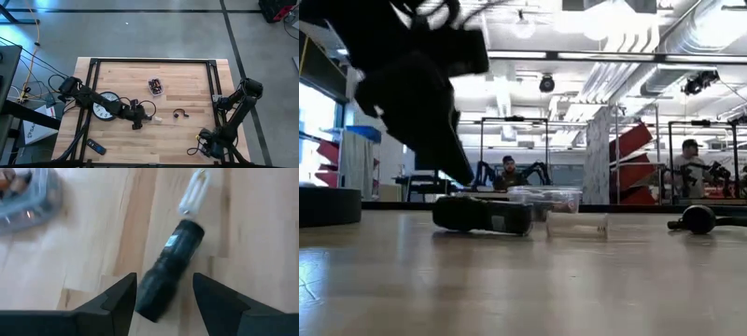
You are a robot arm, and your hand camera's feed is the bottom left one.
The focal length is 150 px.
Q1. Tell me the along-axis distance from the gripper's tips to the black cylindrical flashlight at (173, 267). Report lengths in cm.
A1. 1.7

